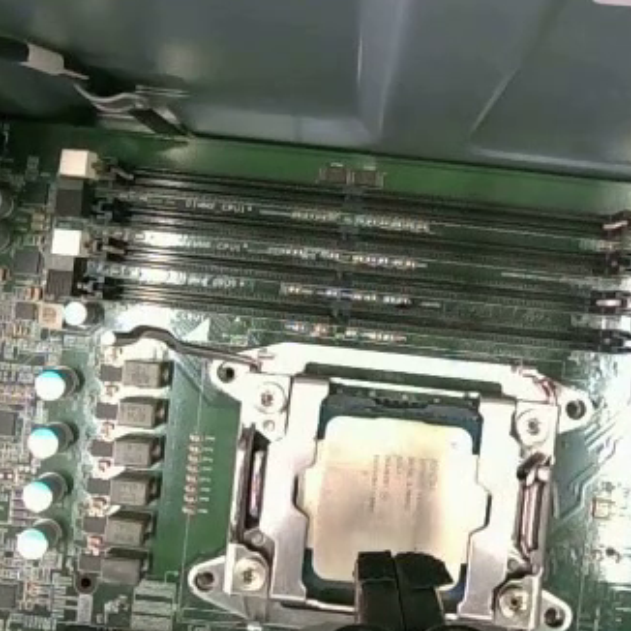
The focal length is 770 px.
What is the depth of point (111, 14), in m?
0.14
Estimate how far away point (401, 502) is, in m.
0.20
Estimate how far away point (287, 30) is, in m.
0.14
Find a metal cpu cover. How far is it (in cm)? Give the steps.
Location: (333, 486)
Opposite edges: (237, 478), (549, 509)
Apparent size = sqrt((549 - 237)^2 + (509 - 478)^2) = 314 px
Real size ≈ 8.2 cm
Depth = focal length * real size / apparent size = 770 * 8.2 / 314 = 20.1 cm
